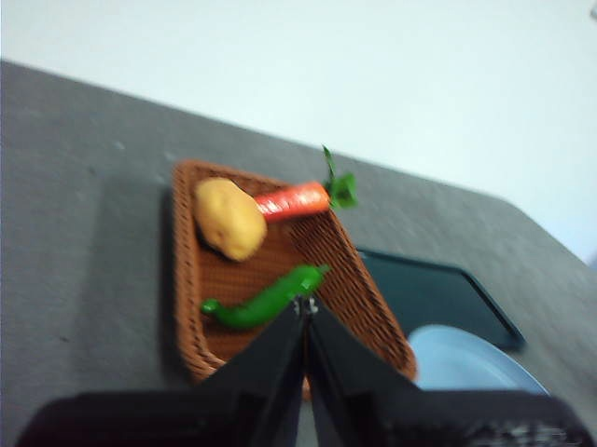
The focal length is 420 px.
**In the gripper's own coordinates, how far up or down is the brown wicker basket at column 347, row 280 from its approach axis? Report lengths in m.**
down 0.138 m

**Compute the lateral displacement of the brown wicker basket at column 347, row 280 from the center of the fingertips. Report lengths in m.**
right 0.042 m

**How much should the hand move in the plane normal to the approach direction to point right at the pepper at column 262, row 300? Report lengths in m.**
left 0.039 m; down 0.123 m

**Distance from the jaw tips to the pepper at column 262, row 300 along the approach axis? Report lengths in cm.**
about 22.1 cm

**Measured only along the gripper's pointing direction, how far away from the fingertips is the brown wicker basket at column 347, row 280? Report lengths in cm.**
about 28.5 cm

